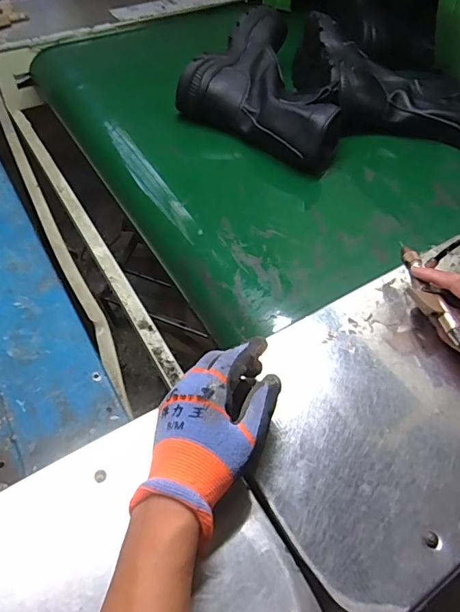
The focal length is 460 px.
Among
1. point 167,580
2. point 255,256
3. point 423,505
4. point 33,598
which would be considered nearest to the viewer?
point 167,580

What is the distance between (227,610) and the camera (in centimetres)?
34.5

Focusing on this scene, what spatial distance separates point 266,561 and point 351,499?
0.278 feet

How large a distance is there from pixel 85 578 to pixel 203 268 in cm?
33.6

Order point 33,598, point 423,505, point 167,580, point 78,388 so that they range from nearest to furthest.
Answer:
point 167,580
point 33,598
point 423,505
point 78,388

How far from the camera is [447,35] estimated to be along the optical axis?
743 mm

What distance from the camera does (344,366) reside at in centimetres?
46.4

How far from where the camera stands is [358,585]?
36.2 centimetres

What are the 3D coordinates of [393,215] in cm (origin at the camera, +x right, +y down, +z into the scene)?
(22.4, -12.9, 63.5)

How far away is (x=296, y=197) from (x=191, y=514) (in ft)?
1.667

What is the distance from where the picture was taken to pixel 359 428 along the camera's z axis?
42.8 centimetres

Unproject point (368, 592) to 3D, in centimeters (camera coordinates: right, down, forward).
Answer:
(9.9, 20.4, 35.9)

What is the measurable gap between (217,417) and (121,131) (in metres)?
0.565

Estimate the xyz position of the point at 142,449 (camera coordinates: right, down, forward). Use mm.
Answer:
(-77, 120, 403)

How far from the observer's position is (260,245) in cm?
58.0

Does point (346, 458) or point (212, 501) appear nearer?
point (212, 501)

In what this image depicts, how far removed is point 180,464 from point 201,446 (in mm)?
20

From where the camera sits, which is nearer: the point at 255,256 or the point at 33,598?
the point at 33,598

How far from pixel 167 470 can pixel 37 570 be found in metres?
0.121

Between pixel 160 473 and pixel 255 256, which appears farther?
pixel 255 256

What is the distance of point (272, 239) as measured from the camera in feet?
1.921

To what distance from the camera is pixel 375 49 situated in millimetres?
839

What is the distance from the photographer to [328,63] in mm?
693
